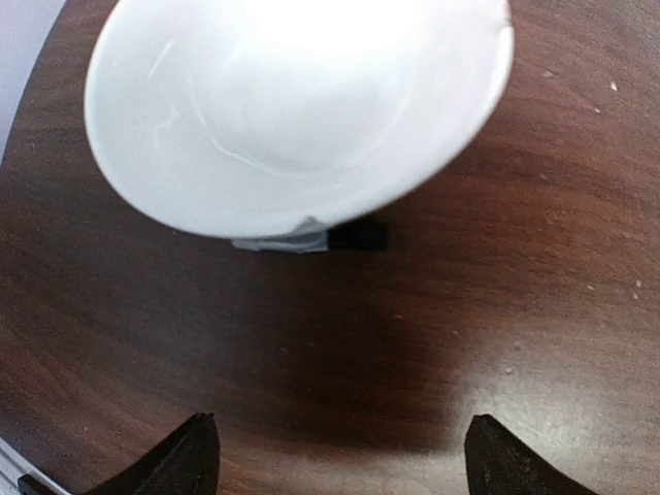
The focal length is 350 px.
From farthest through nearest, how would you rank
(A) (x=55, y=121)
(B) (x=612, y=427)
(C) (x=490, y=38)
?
1. (A) (x=55, y=121)
2. (B) (x=612, y=427)
3. (C) (x=490, y=38)

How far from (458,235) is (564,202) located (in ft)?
0.163

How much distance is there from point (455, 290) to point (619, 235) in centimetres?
8.1

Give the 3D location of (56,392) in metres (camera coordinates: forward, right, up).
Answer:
(0.146, -0.166, -0.079)

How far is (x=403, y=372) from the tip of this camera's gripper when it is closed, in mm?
41

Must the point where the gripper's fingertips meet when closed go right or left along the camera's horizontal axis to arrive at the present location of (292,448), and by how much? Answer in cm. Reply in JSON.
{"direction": "left", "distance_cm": 2.1}

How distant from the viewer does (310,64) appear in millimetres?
121

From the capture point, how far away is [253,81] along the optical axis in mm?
120

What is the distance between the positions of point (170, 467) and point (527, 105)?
6.97 inches

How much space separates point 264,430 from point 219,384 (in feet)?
0.089

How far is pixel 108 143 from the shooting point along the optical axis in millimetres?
74

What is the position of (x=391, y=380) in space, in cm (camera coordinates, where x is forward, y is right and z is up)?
(12.6, 2.0, -4.7)

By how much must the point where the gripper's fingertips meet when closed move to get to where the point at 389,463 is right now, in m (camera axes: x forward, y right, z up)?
(0.032, 0.019, -0.031)

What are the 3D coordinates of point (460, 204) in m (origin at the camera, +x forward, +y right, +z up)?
(0.126, 0.046, 0.020)

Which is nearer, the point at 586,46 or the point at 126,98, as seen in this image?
the point at 126,98

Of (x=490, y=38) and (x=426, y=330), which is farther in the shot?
(x=426, y=330)

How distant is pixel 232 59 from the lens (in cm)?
11.4

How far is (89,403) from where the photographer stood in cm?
14.2

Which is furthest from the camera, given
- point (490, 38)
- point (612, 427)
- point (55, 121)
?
point (55, 121)

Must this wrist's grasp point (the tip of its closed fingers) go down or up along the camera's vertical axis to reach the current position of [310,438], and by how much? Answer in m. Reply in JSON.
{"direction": "down", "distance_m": 0.021}

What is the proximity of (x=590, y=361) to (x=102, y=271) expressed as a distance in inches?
8.92

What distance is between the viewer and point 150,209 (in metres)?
0.070

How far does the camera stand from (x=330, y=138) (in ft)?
0.404

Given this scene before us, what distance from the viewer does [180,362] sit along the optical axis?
0.447ft

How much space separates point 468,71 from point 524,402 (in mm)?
122

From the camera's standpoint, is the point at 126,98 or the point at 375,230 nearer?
the point at 126,98

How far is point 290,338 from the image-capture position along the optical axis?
5.16 inches
